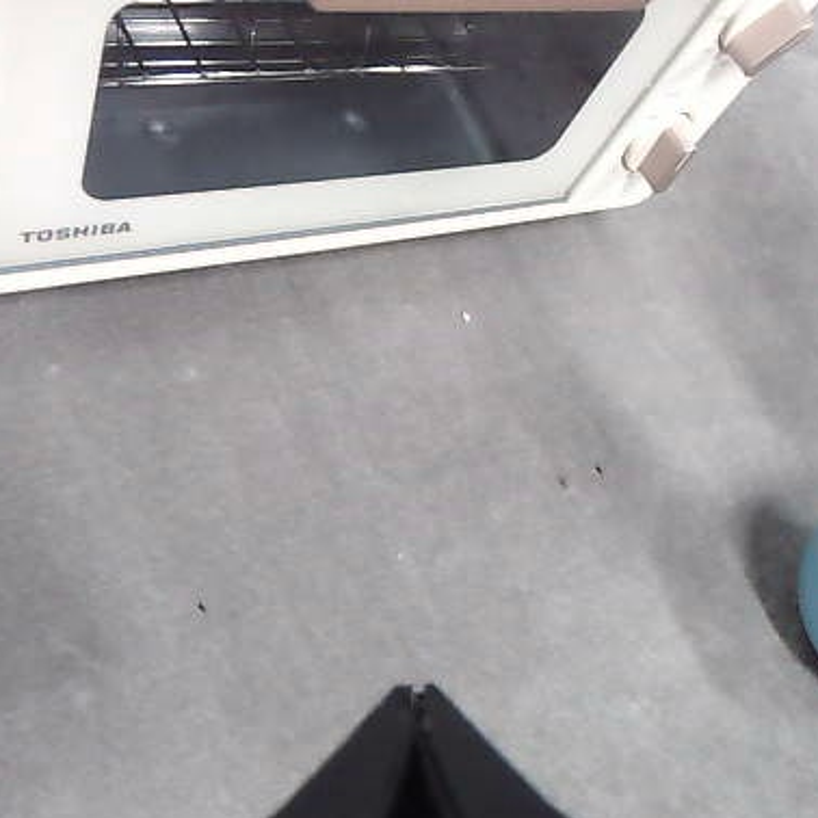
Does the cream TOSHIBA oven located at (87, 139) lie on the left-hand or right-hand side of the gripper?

left

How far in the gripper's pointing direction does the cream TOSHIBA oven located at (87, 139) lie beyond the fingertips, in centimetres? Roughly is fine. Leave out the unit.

24

